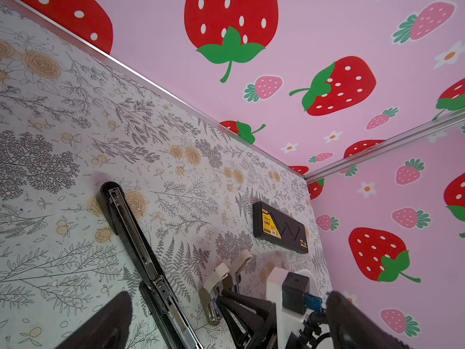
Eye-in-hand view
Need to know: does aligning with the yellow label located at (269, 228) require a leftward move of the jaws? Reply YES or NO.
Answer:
NO
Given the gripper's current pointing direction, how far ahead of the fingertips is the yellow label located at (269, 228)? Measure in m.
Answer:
The yellow label located at (269, 228) is 0.355 m ahead.
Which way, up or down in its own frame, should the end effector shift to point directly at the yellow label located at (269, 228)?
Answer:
For pointing at the yellow label located at (269, 228), the required vertical shift in the gripper frame is down.
